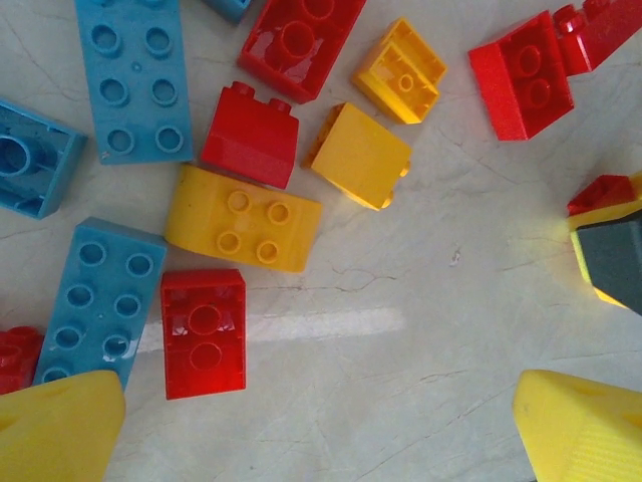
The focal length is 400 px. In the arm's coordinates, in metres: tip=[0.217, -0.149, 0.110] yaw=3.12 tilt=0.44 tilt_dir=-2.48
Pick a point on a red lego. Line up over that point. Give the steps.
Red lego: at (204, 332)
Going straight down, the gripper lands at: (245, 284)
Offset right in the picture ≈ -0.021 m
Offset up in the picture ≈ -0.011 m
Picture right, in the arm's axes = (cos(yaw), sin(yaw)) = (cos(3.12), sin(3.12)) = (-1.000, 0.022)
Picture up, in the arm's axes = (-sin(yaw), cos(yaw)) = (-0.022, -1.000)
Move = offset right × picture right + offset up × picture up = -0.021 × (-1.000, 0.022) + (-0.011) × (-0.022, -1.000) = (0.021, 0.011) m
Target = tip + move = (0.217, -0.149) + (0.021, 0.011) = (0.238, -0.138) m
Distance to move = √(0.021² + 0.011²) = 0.024 m
Lined up to begin with (within 0.02 m)? 0.024 ≥ 0.02, so no
